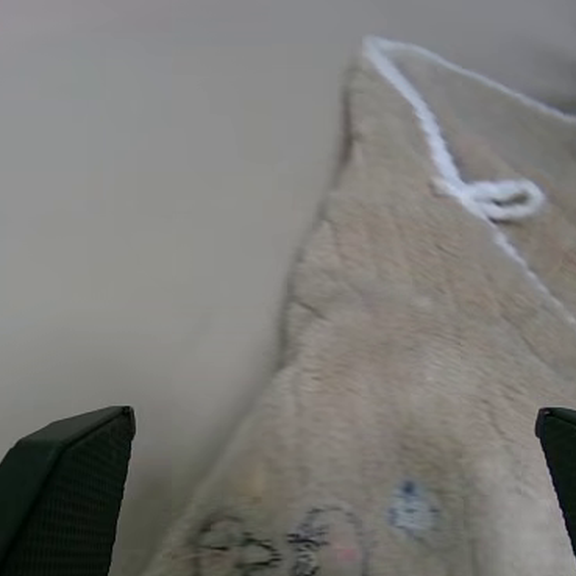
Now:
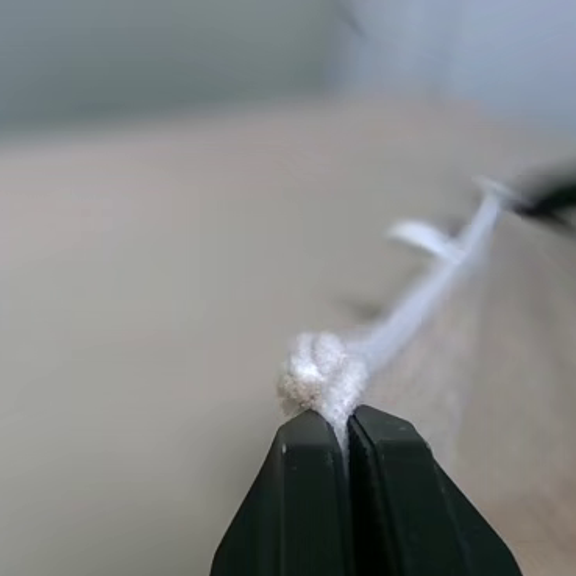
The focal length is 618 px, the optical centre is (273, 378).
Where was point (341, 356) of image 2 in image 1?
moved
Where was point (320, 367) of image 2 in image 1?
moved
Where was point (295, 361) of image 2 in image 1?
moved
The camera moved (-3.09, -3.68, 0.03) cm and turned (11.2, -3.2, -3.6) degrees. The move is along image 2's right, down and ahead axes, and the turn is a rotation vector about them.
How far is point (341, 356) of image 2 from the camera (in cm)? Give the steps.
Match in image 1: it moved, so can't triangulate
Depth by eye ≈ 10.0 cm
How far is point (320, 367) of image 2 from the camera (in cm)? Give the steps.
Match in image 1: it moved, so can't triangulate
Depth by eye ≈ 9.6 cm
